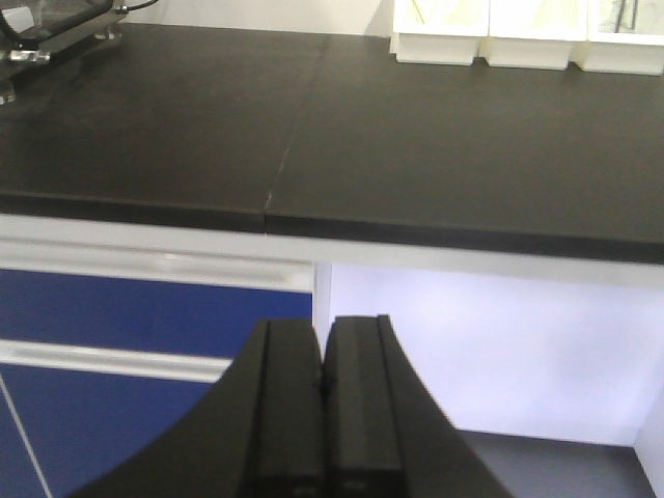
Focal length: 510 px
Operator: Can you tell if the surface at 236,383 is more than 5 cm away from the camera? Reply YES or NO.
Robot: YES
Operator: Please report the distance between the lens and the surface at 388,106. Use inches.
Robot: Approx. 27.7 in
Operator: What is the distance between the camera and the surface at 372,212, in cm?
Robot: Approx. 47.0 cm
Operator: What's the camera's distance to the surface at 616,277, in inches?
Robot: Approx. 17.7 in
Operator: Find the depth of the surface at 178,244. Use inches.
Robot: Approx. 19.4 in
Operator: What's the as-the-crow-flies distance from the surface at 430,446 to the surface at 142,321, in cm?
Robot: Approx. 55.0 cm
